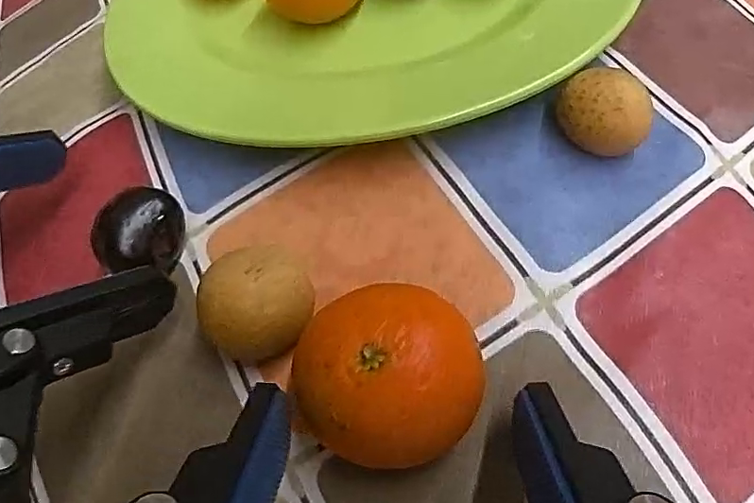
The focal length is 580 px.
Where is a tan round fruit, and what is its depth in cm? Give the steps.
Pixel: (258, 289)
Edge pixels: (199, 324), (310, 281)
Size in pixels = √((310 - 199)² + (324 - 281)²) = 119 px
Real size ≈ 2.9 cm
Distance = focal length × real size / size in pixels = 580 × 2.9 / 119 = 14.1 cm
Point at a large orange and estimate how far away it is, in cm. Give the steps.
Pixel: (389, 374)
Edge pixels: (298, 407), (478, 346)
Size in pixels = √((478 - 298)² + (407 - 346)²) = 190 px
Real size ≈ 3.9 cm
Distance = focal length × real size / size in pixels = 580 × 3.9 / 190 = 11.9 cm
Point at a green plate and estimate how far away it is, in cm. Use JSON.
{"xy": [215, 67], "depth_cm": 19.0}
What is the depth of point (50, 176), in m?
0.169
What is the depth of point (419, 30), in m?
0.197
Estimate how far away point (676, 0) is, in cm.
20.1
